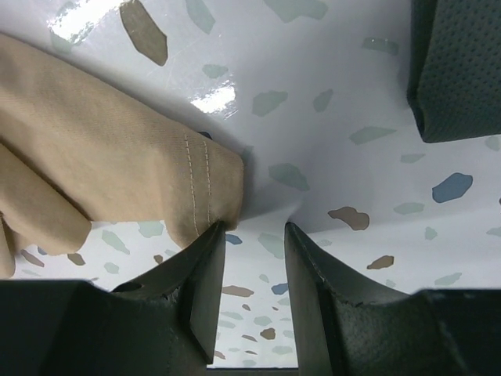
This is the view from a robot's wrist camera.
> How far must the arm move sideways so the gripper is aligned with the sleeve hem at (196, 191) (cm)?
left by 2.5
> How far does the camera sit from the sleeve hem at (196, 191) (cm)?
13.2
